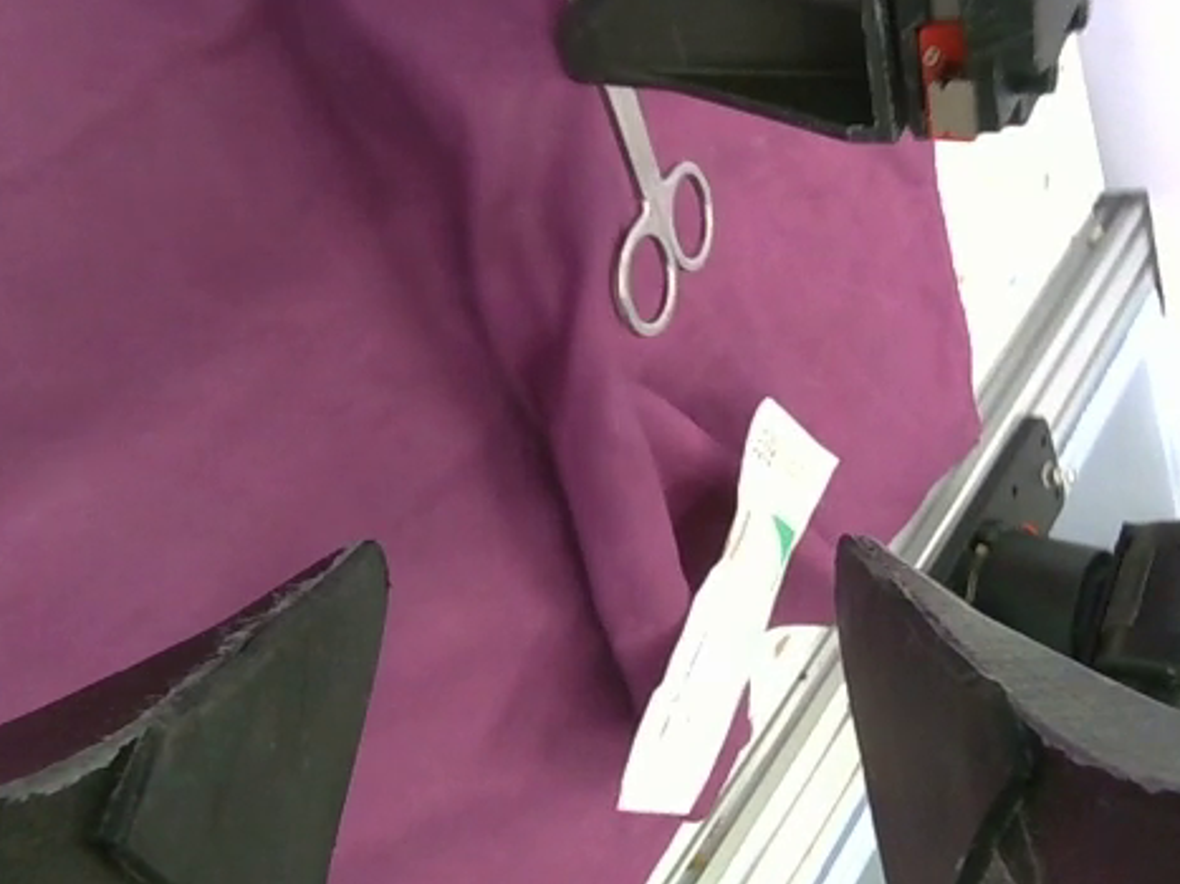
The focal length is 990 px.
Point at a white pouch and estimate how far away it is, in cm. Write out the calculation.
Pixel: (726, 645)
Opposite edges: (656, 811), (800, 428)
Size in the image = √((800 - 656)² + (811 - 428)²) = 409 px
Actual size ≈ 13.6 cm
Depth = focal length × actual size / size in the image = 990 × 13.6 / 409 = 32.9 cm
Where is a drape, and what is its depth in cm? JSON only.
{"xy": [221, 152], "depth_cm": 22.3}
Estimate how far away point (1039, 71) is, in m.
0.137
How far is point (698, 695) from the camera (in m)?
0.323
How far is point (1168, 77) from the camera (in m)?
0.570
